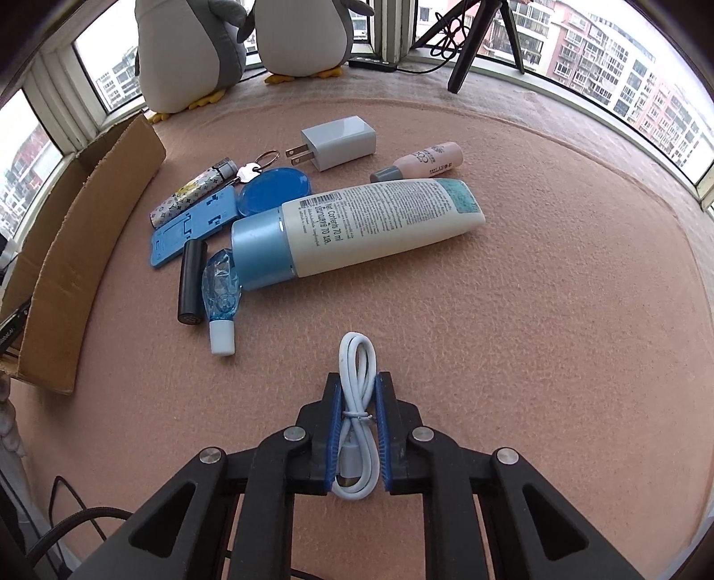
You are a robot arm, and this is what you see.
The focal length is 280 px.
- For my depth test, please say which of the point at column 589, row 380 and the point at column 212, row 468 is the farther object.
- The point at column 589, row 380
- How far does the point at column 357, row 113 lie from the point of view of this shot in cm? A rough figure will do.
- 21 centimeters
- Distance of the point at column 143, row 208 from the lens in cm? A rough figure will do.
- 18 centimeters
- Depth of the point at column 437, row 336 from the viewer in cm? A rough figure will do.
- 14 centimeters
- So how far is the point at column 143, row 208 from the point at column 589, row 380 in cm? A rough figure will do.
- 37 centimeters
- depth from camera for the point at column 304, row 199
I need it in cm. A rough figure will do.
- 14 centimeters
